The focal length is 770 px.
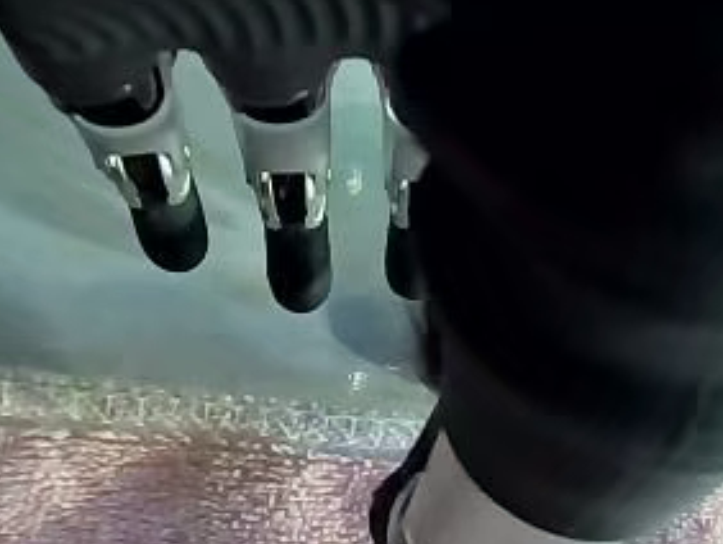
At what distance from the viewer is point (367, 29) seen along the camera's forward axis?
70 mm

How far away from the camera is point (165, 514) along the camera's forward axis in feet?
0.488

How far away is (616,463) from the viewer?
0.225 feet

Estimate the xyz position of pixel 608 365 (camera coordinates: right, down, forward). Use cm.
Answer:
(2.0, 0.8, 6.1)

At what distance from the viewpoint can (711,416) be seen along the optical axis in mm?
62

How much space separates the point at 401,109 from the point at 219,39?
2.0 centimetres

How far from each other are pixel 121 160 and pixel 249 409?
2.29 inches

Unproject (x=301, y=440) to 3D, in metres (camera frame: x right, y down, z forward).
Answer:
(-0.013, 0.036, 0.161)

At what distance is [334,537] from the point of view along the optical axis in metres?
0.154

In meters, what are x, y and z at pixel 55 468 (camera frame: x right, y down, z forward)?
(-0.059, 0.038, 0.146)

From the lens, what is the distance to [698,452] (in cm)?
6.6

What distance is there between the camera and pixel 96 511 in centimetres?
14.6

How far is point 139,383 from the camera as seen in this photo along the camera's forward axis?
0.507 feet

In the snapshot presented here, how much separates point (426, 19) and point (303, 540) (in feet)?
0.393

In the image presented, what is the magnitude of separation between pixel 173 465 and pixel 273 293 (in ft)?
0.139

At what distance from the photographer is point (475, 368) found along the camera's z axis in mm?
71

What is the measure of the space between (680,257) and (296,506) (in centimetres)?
11.9
